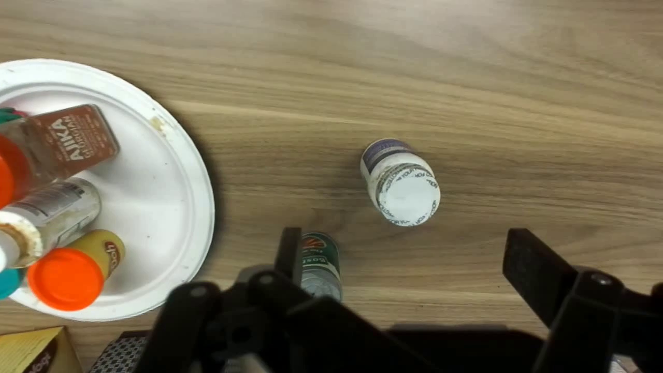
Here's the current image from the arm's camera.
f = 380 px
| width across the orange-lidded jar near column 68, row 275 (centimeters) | 4.4 |
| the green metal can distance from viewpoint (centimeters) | 28.1 |
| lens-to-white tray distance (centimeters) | 31.5 |
